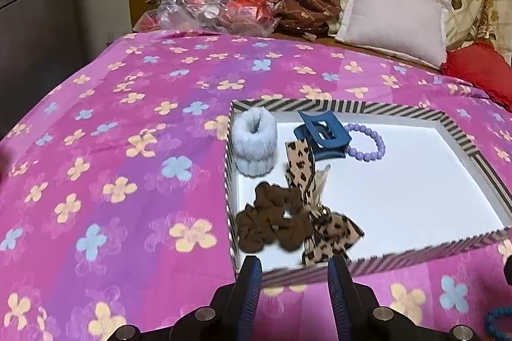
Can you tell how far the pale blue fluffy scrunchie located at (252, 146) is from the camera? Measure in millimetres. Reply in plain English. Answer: The distance between the lens and the pale blue fluffy scrunchie located at (252, 146) is 246 millimetres.
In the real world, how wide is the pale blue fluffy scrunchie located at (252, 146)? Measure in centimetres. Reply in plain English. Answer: A gripper closing on the pale blue fluffy scrunchie located at (252, 146) needs an opening of about 4.5 centimetres.
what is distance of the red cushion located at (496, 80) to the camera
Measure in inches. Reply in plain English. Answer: Relative to the camera, the red cushion located at (496, 80) sits at a depth of 23.7 inches.
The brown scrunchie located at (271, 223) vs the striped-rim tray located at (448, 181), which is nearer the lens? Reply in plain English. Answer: Weighing the brown scrunchie located at (271, 223) against the striped-rim tray located at (448, 181) for camera distance, the nearer is the brown scrunchie.
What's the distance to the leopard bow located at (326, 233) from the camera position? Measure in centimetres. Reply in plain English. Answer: Relative to the camera, the leopard bow located at (326, 233) sits at a depth of 20.0 centimetres.
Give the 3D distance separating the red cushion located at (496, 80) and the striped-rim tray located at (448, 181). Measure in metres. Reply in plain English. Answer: Measured point to point, the red cushion located at (496, 80) and the striped-rim tray located at (448, 181) are 0.607 metres apart.
